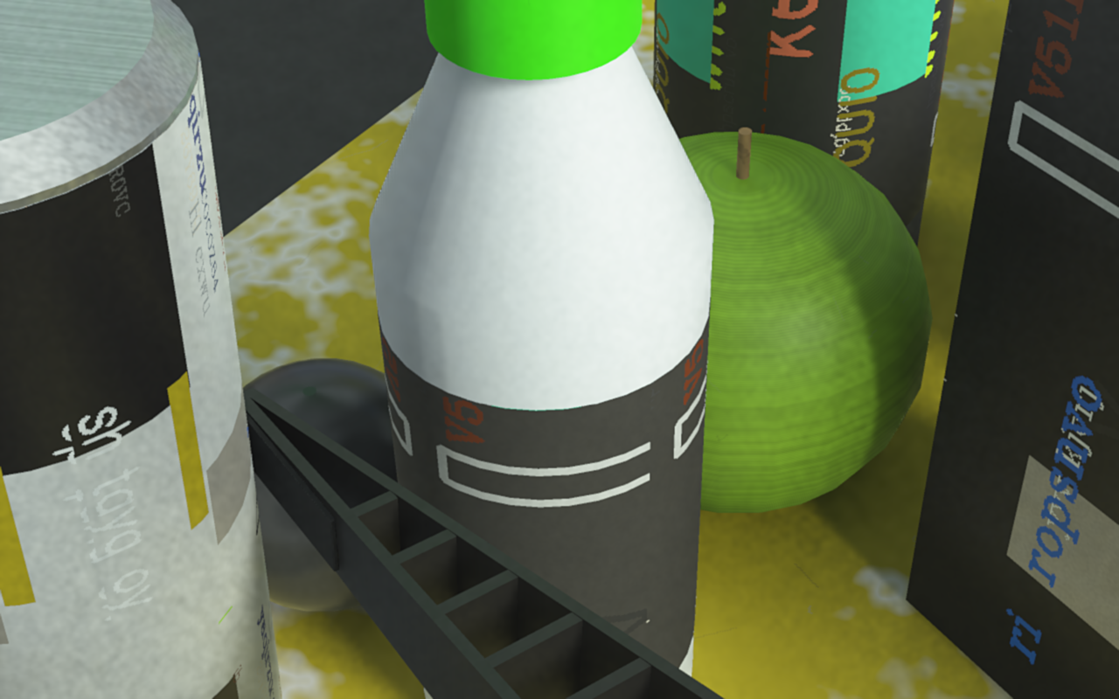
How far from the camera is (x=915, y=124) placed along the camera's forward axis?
38.6 centimetres

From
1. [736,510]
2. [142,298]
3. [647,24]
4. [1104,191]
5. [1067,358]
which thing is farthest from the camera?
[647,24]

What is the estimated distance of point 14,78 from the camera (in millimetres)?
165

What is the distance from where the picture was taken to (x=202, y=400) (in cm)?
19.0

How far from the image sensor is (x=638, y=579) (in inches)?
11.01

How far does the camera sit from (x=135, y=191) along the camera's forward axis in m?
0.166

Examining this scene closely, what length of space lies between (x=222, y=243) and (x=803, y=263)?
0.146 meters

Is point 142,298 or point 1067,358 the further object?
point 1067,358

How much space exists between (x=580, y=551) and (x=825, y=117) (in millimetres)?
144

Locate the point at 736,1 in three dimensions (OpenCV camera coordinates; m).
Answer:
(0.038, -0.074, 0.360)

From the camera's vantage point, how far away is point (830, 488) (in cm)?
34.0

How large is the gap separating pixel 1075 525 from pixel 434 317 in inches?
4.61

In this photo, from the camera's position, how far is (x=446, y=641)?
190mm

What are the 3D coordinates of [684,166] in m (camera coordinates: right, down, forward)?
(0.018, -0.027, 0.249)

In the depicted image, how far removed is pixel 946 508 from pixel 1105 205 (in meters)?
0.083

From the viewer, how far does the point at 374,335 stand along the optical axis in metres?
0.404

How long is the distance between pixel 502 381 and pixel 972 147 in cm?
25.2

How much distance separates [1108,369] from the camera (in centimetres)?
26.2

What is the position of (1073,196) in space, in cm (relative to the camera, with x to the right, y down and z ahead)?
(7.7, -2.3, 25.4)

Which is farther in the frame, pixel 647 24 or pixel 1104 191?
pixel 647 24

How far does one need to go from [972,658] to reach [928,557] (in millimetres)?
21

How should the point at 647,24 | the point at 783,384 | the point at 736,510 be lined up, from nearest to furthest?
the point at 783,384, the point at 736,510, the point at 647,24

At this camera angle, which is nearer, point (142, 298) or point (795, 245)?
point (142, 298)
